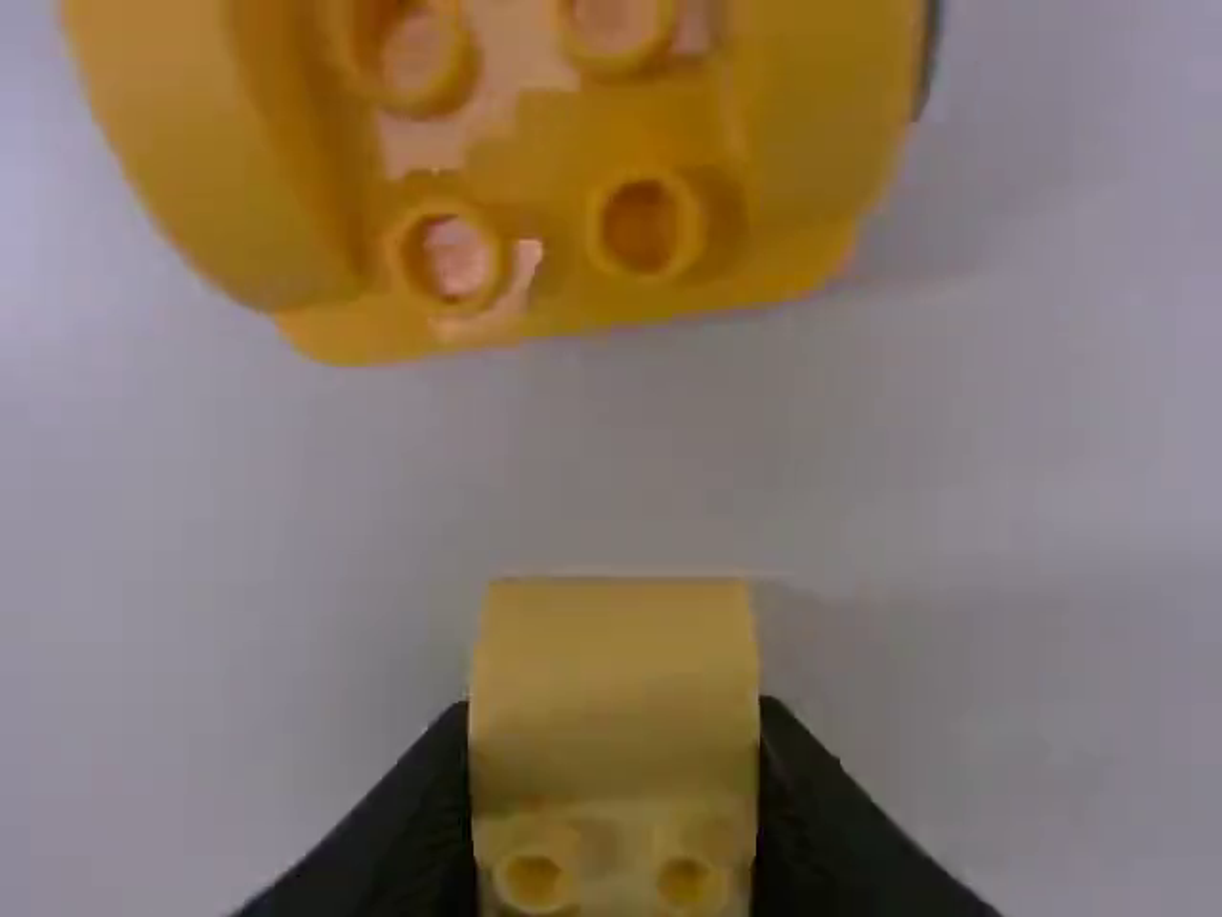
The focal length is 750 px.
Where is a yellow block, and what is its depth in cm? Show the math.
Pixel: (615, 652)
Endpoints: (468, 746), (758, 746)
Size in pixels = 758 - 468 = 290 px
Real size ≈ 3.1 cm
Distance = focal length * real size / size in pixels = 750 * 3.1 / 290 = 8.0 cm
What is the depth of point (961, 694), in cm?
9.7
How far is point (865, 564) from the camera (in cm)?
9.2
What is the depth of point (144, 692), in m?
0.104
